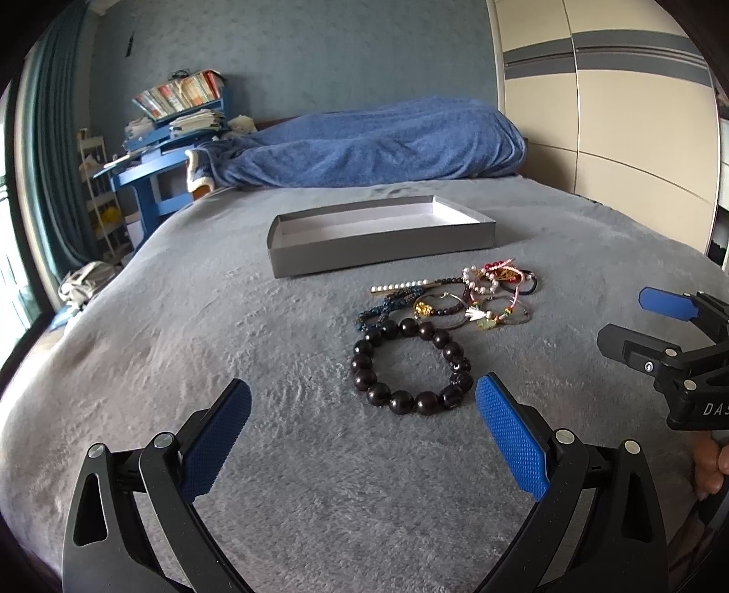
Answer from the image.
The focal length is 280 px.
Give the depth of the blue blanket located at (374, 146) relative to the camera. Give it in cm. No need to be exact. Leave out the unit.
95
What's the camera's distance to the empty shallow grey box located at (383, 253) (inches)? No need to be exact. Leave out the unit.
13
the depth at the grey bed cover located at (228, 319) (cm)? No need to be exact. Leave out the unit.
25
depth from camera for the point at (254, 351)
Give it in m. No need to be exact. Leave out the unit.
0.21
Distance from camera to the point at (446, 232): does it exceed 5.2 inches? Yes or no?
Yes
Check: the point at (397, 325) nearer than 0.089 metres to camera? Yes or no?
No
